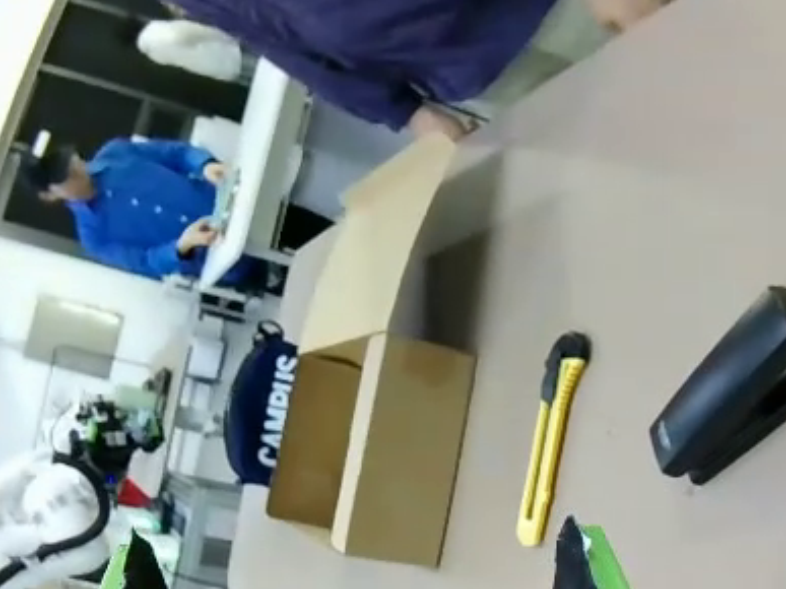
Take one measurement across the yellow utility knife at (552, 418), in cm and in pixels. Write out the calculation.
Physical size ≈ 14.6 cm
Opposite edges: (521, 542), (574, 334)
Size in the image = sqrt((574 - 521)^2 + (542 - 334)^2) = 215 px
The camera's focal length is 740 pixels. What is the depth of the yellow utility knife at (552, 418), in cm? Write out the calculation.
Distance = focal length * physical size / size in the image = 740 * 14.6 / 215 = 50.3 cm
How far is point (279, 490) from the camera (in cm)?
77.8
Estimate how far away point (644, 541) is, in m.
0.382
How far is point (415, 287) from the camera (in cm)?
77.3
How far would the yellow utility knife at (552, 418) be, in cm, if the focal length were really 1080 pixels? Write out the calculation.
Distance = focal length * physical size / size in the image = 1080 * 14.6 / 215 = 73.3 cm
